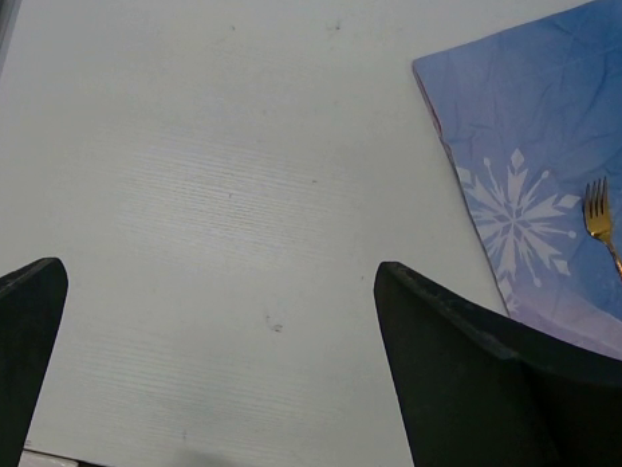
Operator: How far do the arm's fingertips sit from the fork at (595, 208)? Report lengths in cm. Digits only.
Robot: 44.6
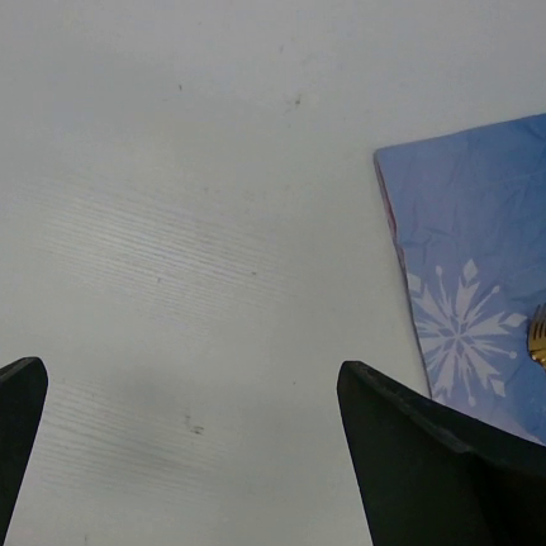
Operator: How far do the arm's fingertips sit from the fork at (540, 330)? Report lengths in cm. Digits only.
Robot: 39.0
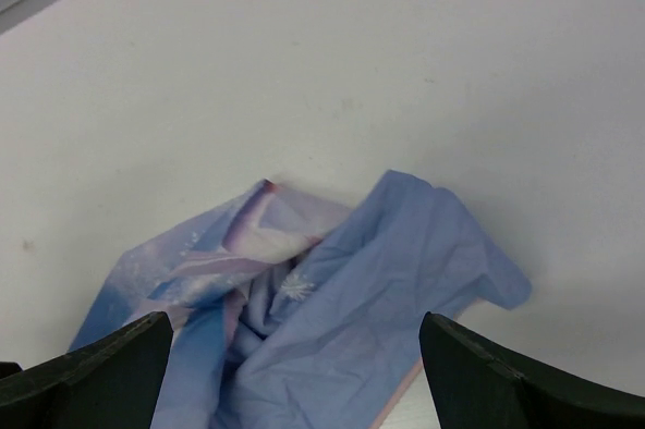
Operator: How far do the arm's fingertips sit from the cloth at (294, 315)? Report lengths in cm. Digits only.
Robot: 16.9
